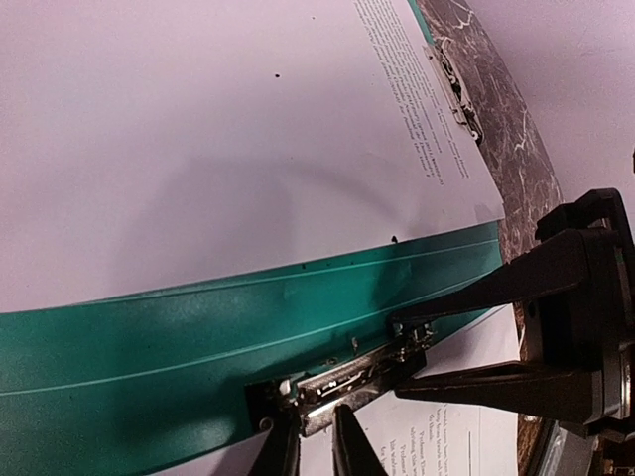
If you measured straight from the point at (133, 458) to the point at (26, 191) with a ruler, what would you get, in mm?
roughly 78 mm

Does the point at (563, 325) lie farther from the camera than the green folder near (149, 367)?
yes

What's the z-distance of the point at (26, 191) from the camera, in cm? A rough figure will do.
Roughly 7 cm.

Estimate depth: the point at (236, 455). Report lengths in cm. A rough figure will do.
About 9 cm.

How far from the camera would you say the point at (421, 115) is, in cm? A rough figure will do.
Approximately 19 cm.

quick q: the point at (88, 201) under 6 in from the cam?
yes

